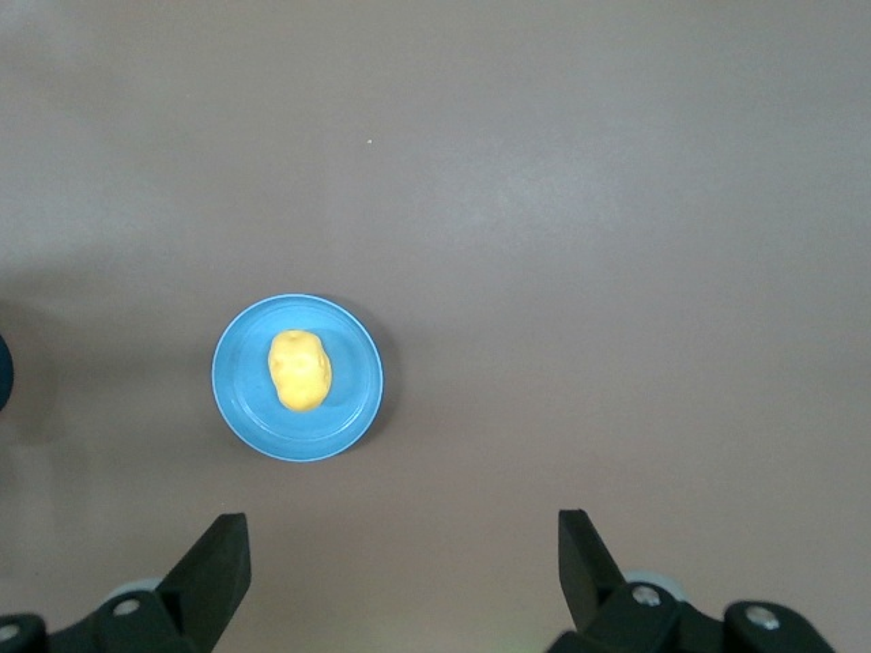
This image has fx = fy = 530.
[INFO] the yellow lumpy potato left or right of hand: Left
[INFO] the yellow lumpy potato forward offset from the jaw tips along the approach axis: 41 cm
